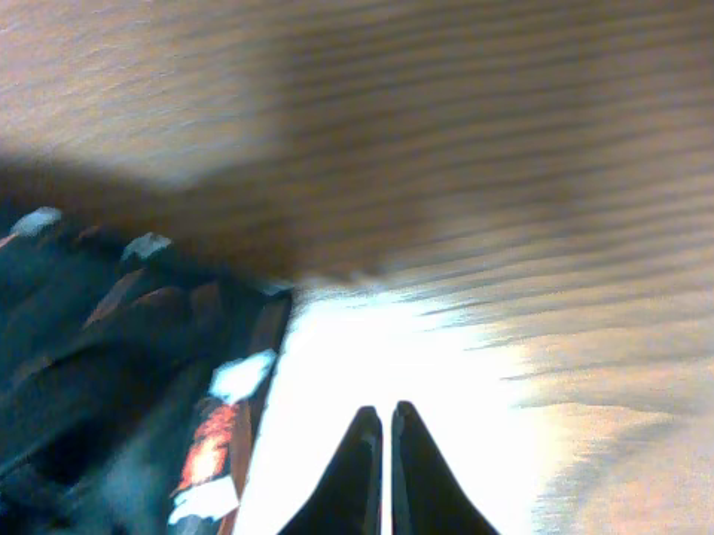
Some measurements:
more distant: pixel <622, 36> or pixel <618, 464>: pixel <618, 464>
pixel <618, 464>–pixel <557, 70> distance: 11.4 cm
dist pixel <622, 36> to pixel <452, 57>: 4.2 cm
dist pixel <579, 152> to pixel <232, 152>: 8.7 cm
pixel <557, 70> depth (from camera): 11.4 cm
